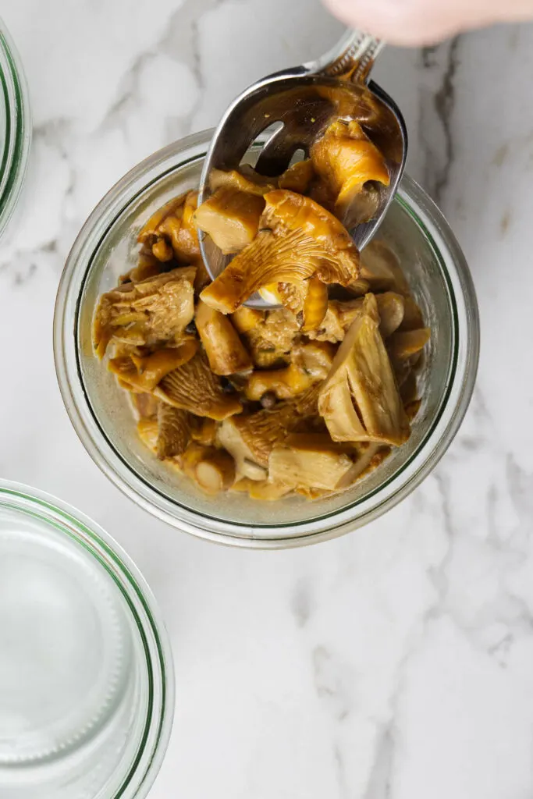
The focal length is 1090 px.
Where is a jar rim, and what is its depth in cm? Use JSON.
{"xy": [233, 527], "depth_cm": 28.7}
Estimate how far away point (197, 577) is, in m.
0.32
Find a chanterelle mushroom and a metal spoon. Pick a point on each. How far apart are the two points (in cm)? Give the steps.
Chanterelle mushroom: pixel (287, 253), depth ≈ 25.1 cm
Metal spoon: pixel (304, 126), depth ≈ 26.5 cm
Difference in the image plane ≈ 3.3 cm
Depth difference = 26.5 − 25.1 = 1.4 cm
Total distance = √(difference in the image plane² + depth difference²) = √(3.3² + 1.4²) = 3.6 cm
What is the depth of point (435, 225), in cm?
27.8
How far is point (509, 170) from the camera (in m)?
0.31
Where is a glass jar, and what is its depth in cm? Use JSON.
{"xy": [230, 508], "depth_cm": 29.1}
